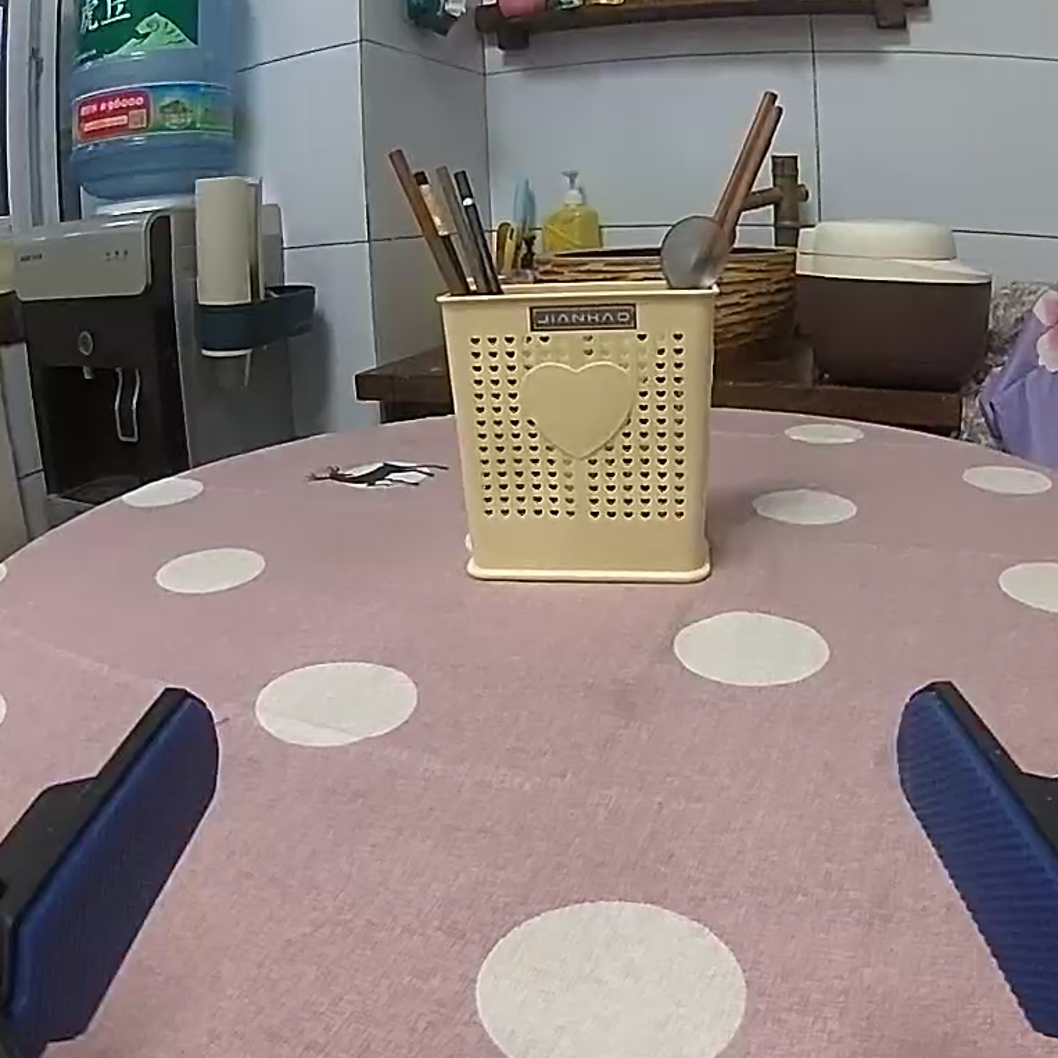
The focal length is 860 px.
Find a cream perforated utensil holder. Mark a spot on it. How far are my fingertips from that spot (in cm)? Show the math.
Where the fingertips would meet: pixel (564, 684), depth ≈ 12.9 cm
Cream perforated utensil holder: pixel (581, 390), depth ≈ 42.9 cm
Forward = object depth - fingertip depth = 42.9 - 12.9 = 30.0 cm
Right of the fingertips ≈ 1.1 cm
Down from the fingertips ≈ -6.6 cm
Total distance = sqrt(forward^2 + right^2 + down^2) = sqrt(30.0^2 + 1.1^2 + (-6.6)^2) = 30.7 cm
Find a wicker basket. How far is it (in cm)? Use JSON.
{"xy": [759, 278], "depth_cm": 103.9}
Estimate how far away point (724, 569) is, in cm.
46.6
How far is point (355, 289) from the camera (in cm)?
121.1
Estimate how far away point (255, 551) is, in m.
0.52
